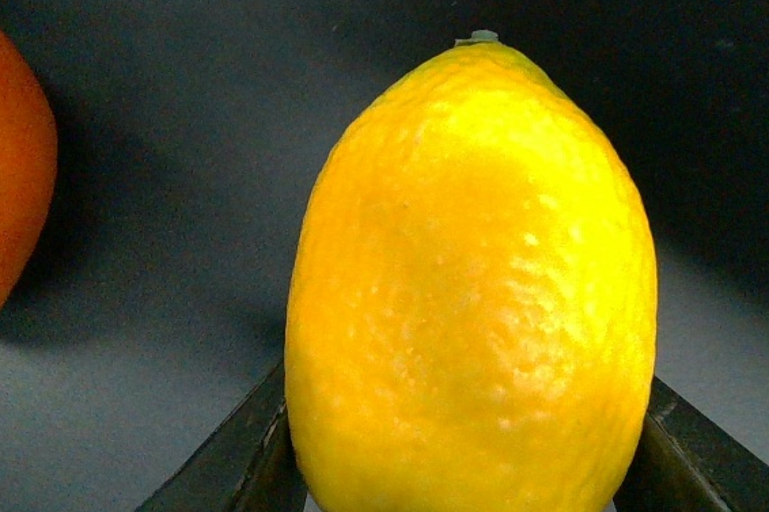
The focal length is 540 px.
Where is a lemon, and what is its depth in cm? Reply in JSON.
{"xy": [473, 300], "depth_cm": 6.2}
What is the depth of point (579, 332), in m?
0.06
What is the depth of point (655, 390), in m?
0.08
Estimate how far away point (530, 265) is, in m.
0.06
